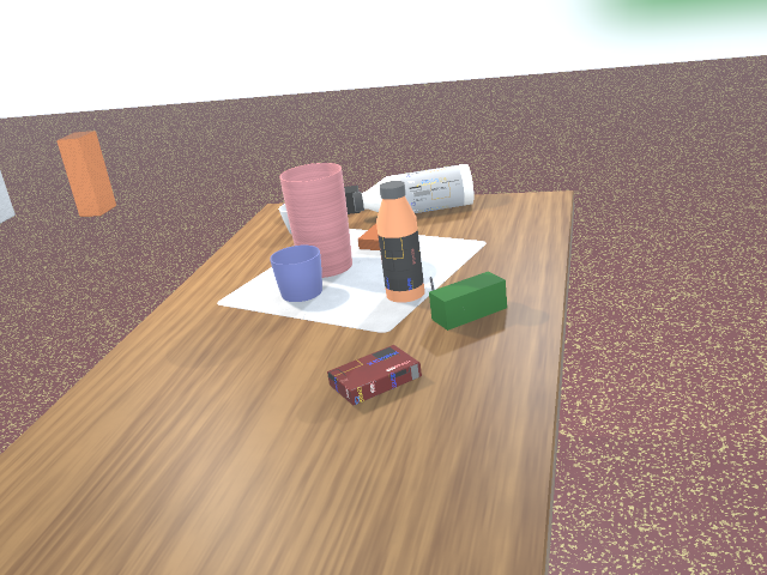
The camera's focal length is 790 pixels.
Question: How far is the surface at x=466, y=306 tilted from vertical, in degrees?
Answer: ~0°

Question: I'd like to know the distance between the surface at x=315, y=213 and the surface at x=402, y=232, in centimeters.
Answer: ~14.8 centimeters

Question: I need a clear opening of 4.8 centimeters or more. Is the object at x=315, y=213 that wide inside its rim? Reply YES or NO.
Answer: YES

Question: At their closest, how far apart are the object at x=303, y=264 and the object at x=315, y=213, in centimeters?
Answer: ~1.2 centimeters

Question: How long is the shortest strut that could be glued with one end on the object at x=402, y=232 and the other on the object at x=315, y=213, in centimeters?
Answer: ~9.3 centimeters

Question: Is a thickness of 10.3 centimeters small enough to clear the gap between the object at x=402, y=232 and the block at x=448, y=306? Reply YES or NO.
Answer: NO

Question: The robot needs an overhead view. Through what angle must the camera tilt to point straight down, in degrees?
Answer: ~66°

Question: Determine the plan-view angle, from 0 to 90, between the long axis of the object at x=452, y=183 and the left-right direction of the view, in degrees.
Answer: ~7°

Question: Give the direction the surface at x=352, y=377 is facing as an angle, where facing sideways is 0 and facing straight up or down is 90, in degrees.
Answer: ~90°

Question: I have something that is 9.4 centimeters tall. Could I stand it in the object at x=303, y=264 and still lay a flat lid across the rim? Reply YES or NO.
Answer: NO

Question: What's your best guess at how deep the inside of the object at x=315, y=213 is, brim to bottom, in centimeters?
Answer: ~13.3 centimeters

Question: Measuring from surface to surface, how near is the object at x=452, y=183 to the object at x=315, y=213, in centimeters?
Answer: ~12.3 centimeters

